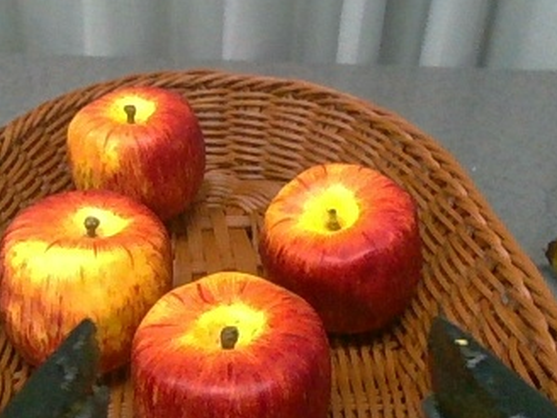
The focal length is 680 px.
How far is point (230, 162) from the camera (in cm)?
41.9
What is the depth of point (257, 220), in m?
0.377
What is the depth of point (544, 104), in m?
0.565
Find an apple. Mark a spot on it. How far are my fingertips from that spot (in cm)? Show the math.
Where the fingertips would meet: at (247, 327), depth: about 10.2 cm
Apple: at (231, 357), depth: about 20.3 cm
Ahead = object depth - fingertip depth = 20.3 - 10.2 = 10.1 cm
Right of the fingertips: about 0.4 cm
Down from the fingertips: about 3.0 cm
Straight-line distance = sqrt(ahead^2 + right^2 + down^2) = sqrt(10.1^2 + 0.4^2 + 3.0^2) = 10.5 cm
